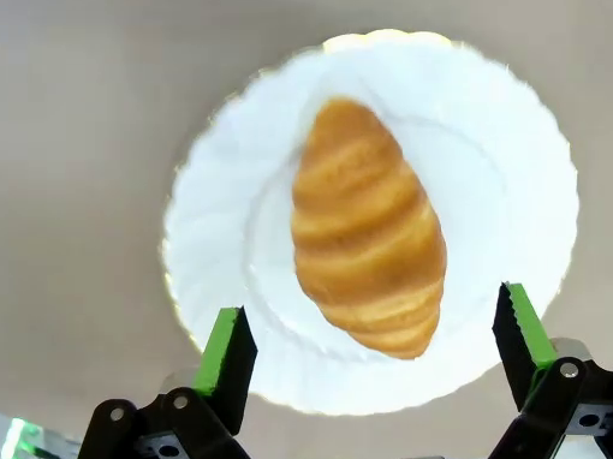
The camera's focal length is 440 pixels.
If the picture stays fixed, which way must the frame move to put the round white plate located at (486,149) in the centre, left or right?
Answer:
Right.
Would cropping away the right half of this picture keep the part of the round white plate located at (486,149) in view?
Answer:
No.
